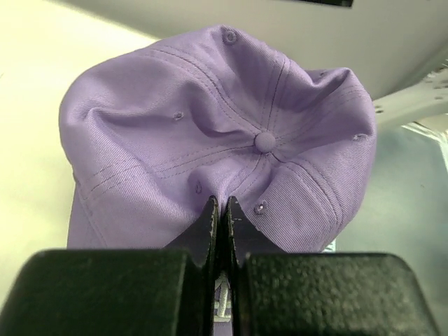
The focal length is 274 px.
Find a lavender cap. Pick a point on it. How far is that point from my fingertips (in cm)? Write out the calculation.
Where the fingertips would meet: pixel (222, 202), depth ≈ 14.9 cm
Lavender cap: pixel (211, 126), depth ≈ 18.9 cm
Forward = object depth − fingertip depth = 18.9 − 14.9 = 4.0 cm
Right of the fingertips ≈ -0.9 cm
Down from the fingertips ≈ -4.8 cm
Straight-line distance = √(forward² + right² + down²) = √(4.0² + (-0.9)² + (-4.8)²) = 6.3 cm
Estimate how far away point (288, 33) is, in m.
0.698
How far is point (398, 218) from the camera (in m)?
0.639
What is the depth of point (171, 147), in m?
0.181
